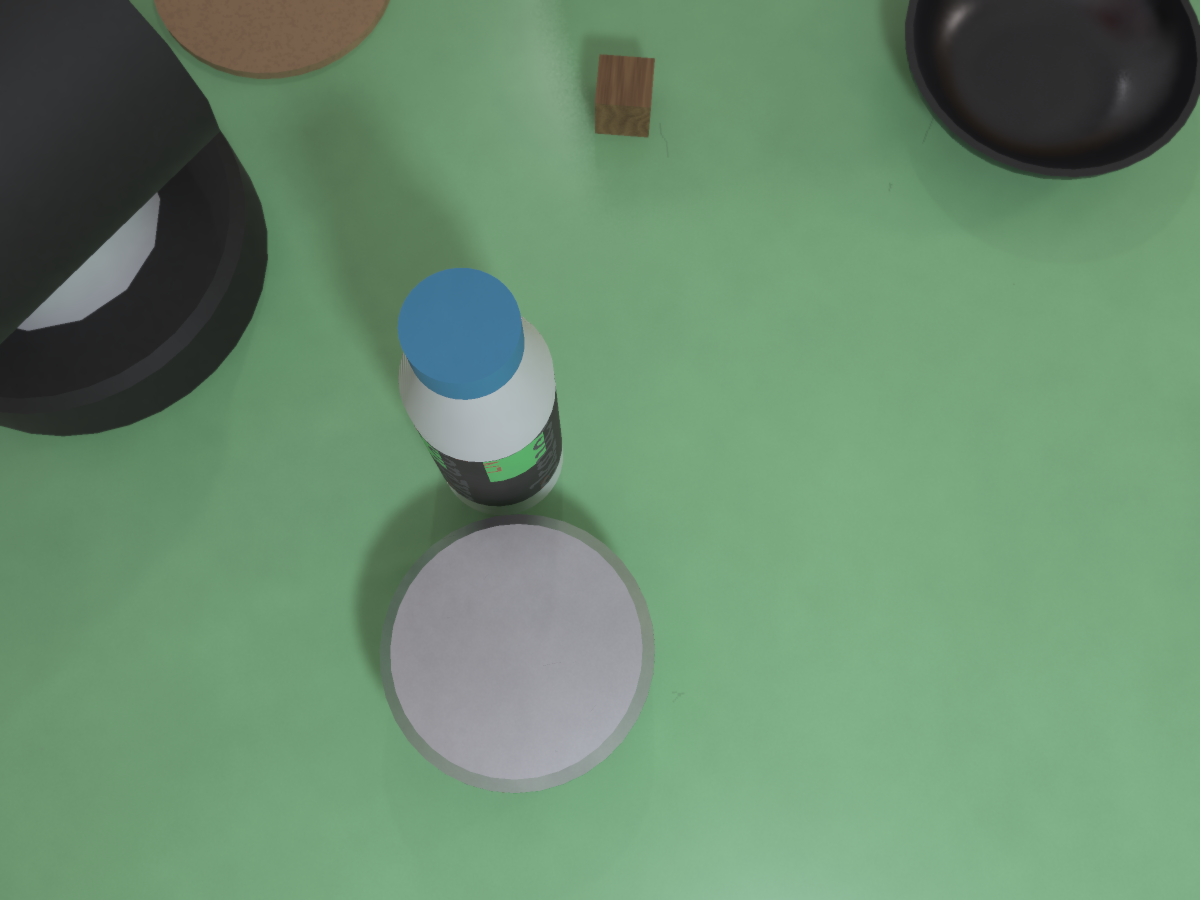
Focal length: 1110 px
Q: Not the pixel distance, the real one: how far is the bottle near (480,390) from the spot at (79,420)? Answer in a sentence.
A: That's roughly 17.7 cm.
Q: Distance from camera to the block near (624,95): does it exceed 89 cm? True or false?
A: False
Q: Between the bowl near (1056,79) and the bottle near (480,390), what's closest to the camera? Answer in a sentence.
A: The bottle is in front.
Q: Give me the range from the camera to the spot at (79,420). Answer in a sentence.
A: The depth is 37.2 cm.
Q: In the actual world, the spot at (698,356) is how far from the spot at (72,350)? Answer in a sentence.
A: The distance is about 21.1 cm.
Q: The spot at (698,356) or the can near (517,653), farther from camera? Answer in a sentence.
A: That would be the spot at (698,356).
